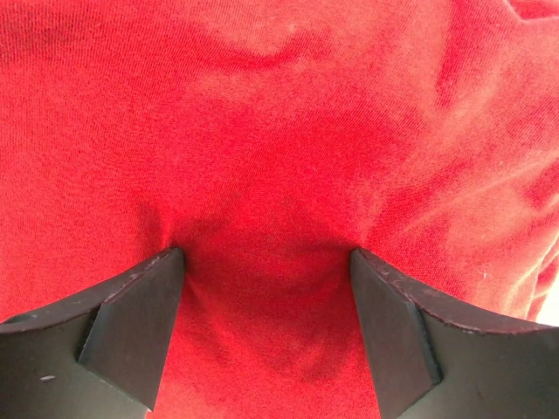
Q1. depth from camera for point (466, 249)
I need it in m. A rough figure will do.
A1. 0.15 m.

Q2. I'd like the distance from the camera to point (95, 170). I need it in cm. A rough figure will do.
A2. 13 cm.

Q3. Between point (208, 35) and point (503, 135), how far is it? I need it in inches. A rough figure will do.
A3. 5 in.

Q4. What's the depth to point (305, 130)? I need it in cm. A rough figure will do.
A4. 13 cm.

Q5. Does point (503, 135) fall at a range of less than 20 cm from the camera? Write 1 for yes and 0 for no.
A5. 1

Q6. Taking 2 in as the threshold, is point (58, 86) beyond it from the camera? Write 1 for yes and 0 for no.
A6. 1

